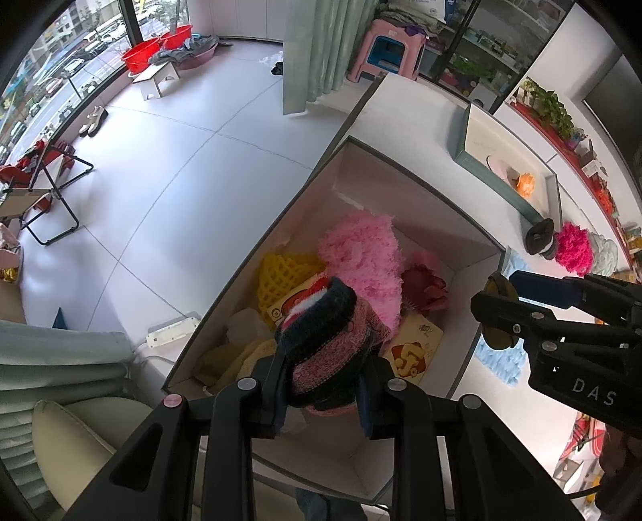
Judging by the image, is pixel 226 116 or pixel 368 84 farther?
pixel 368 84

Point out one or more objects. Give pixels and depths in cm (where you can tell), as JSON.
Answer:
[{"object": "yellow mesh sleeve", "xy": [277, 277]}, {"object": "open cardboard box", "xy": [401, 168], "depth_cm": 21.1}]

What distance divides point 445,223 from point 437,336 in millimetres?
118

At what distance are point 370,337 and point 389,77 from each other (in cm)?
55.9

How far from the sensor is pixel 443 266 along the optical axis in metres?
0.296

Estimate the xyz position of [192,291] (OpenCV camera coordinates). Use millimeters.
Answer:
(-455, 61, 776)

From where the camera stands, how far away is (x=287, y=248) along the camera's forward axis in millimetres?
268

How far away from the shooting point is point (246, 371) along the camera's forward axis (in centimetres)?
15.7

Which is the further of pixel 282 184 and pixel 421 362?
pixel 282 184

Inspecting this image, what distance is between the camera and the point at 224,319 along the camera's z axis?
0.670 ft

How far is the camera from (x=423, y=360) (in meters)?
0.224

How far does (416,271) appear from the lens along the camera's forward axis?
8.54 inches

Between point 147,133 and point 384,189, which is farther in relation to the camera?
point 147,133

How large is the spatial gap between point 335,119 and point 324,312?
1.220 m

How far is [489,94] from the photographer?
3.313 feet

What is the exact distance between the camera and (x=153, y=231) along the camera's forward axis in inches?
31.85

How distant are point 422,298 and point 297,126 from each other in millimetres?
1085

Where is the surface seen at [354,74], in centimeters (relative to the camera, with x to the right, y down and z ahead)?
(18.5, -116.8, 109.1)
